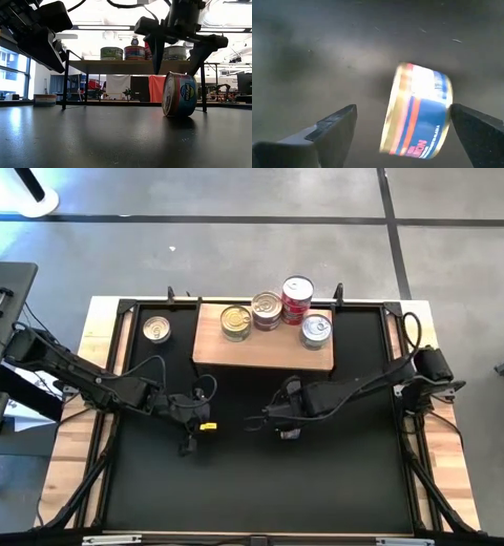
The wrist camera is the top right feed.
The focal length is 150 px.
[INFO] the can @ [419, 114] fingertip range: 1.0 centimetres.
